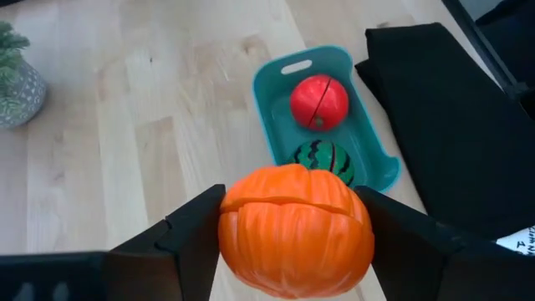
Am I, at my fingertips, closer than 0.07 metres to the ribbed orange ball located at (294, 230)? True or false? True.
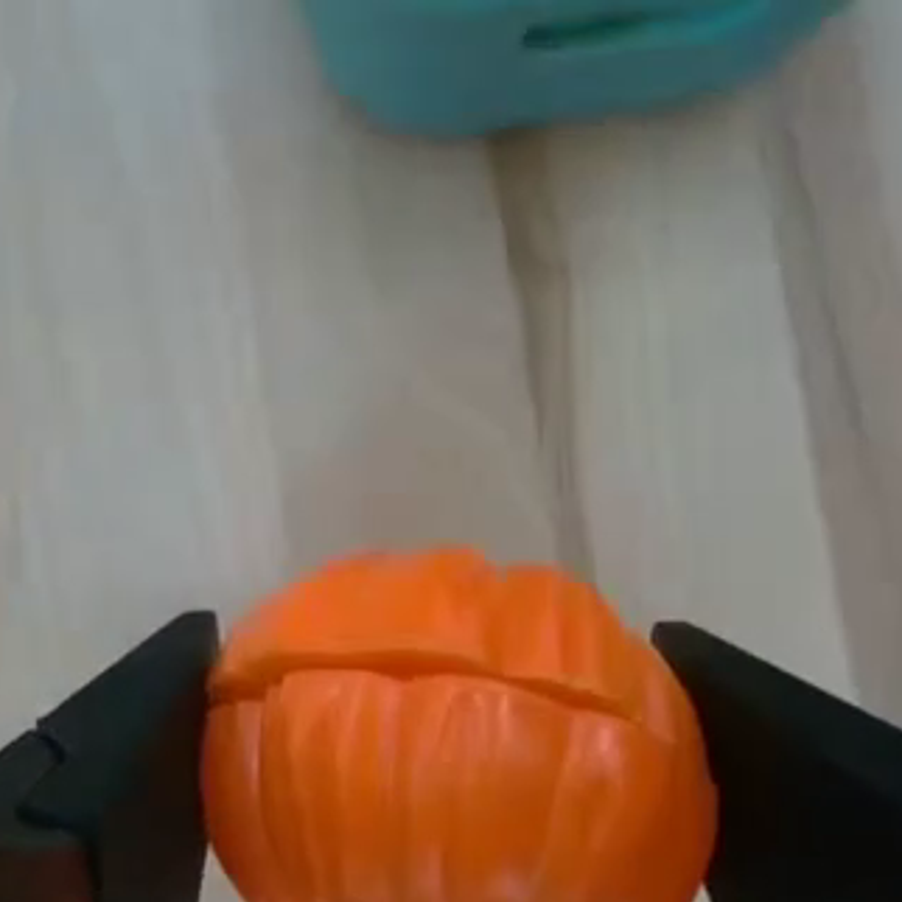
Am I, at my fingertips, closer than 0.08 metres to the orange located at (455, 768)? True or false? True.
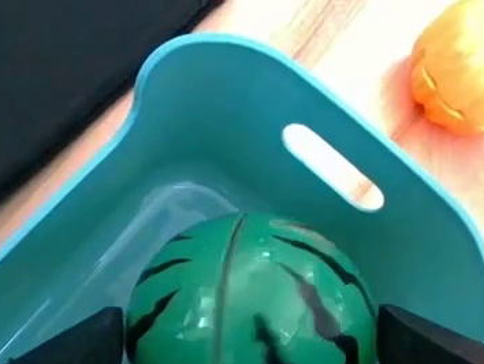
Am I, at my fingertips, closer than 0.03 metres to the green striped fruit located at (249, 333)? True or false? True.
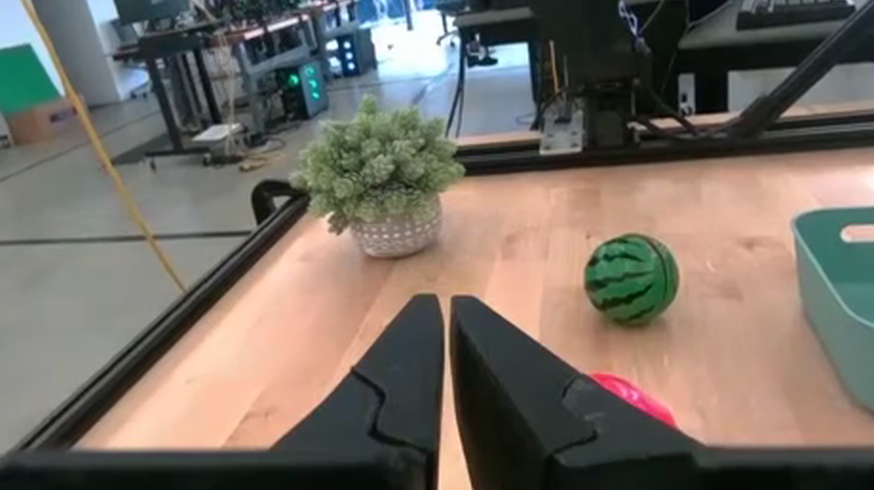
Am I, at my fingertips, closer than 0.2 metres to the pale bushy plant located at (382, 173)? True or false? False.
